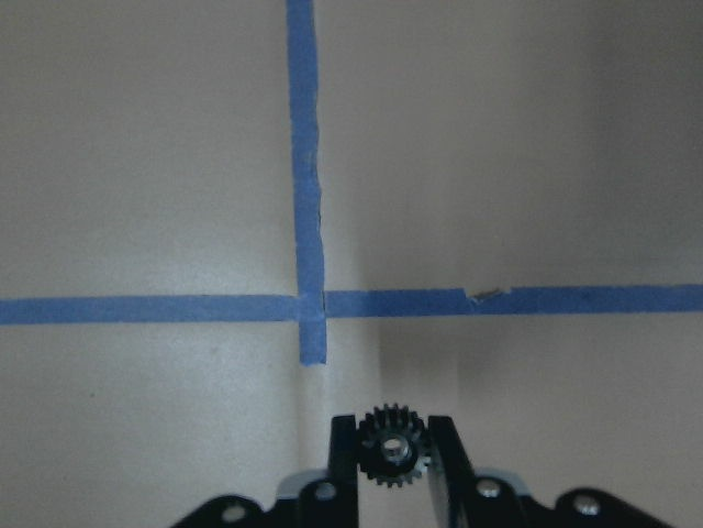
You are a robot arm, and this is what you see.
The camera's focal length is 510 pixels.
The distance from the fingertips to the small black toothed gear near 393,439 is 12 millimetres.
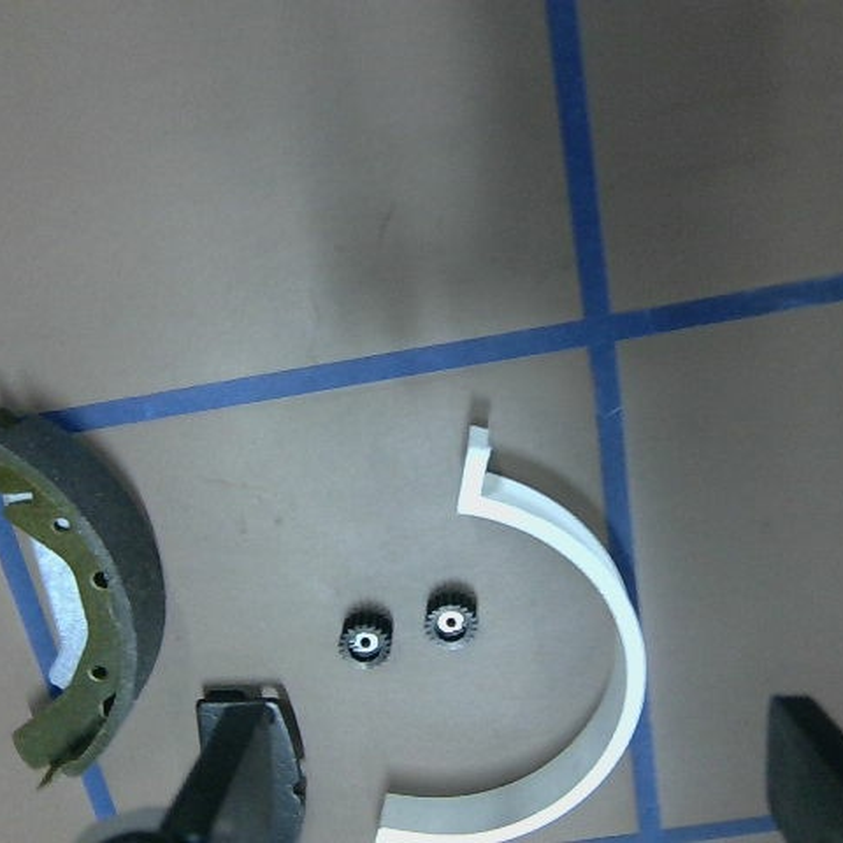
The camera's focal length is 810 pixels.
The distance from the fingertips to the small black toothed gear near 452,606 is 167 millimetres.
